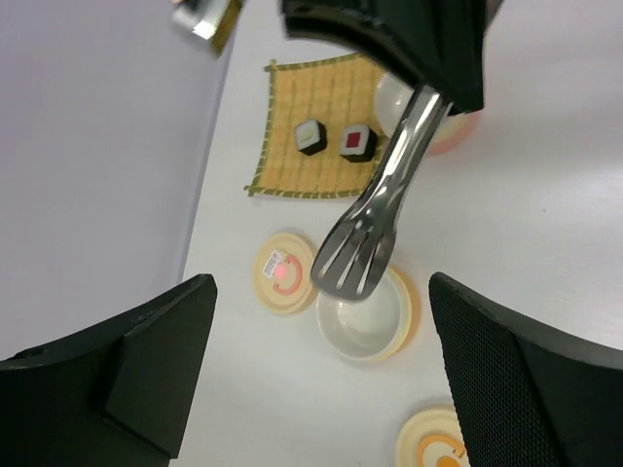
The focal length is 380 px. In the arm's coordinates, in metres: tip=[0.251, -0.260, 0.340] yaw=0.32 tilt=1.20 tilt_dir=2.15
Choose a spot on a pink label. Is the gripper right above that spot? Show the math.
Pink label: at (282, 270)
Where the gripper would land: (486, 312)
Offset right in the picture ≈ -0.261 m
Offset up in the picture ≈ 0.065 m
Picture right, in the arm's axes = (cos(yaw), sin(yaw)) = (cos(0.32), sin(0.32)) = (0.949, 0.315)
Picture up, in the arm's axes = (-sin(yaw), cos(yaw)) = (-0.315, 0.949)
Move = offset right · picture right + offset up · picture up = -0.261 · (0.949, 0.315) + 0.065 · (-0.315, 0.949) = (-0.268, -0.021) m
New position = tip + move = (0.251, -0.260) + (-0.268, -0.021) = (-0.017, -0.281) m
Length of the move = √((-0.268)² + (-0.021)²) = 0.269 m
Lined up (within 0.02 m)? 0.269 ≥ 0.02, so no
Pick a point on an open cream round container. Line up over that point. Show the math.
Open cream round container: at (365, 321)
Where the gripper would land: (486, 312)
Offset right in the picture ≈ -0.143 m
Offset up in the picture ≈ -0.006 m
Picture right, in the arm's axes = (cos(yaw), sin(yaw)) = (cos(0.32), sin(0.32)) = (0.949, 0.315)
Picture up, in the arm's axes = (-sin(yaw), cos(yaw)) = (-0.315, 0.949)
Move = offset right · picture right + offset up · picture up = -0.143 · (0.949, 0.315) + (-0.006) · (-0.315, 0.949) = (-0.134, -0.051) m
New position = tip + move = (0.251, -0.260) + (-0.134, -0.051) = (0.117, -0.311) m
Length of the move = √((-0.134)² + (-0.051)²) = 0.143 m
Already lined up (within 0.02 m)? 0.143 ≥ 0.02, so no
